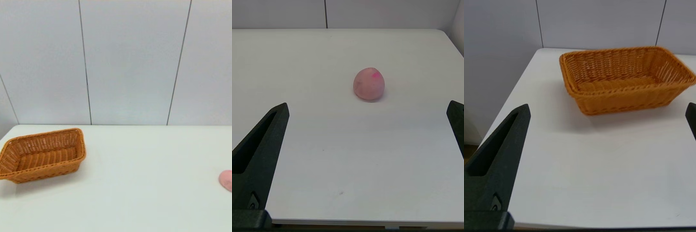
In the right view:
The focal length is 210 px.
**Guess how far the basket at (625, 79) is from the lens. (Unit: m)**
0.609

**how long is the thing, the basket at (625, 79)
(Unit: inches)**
11.7

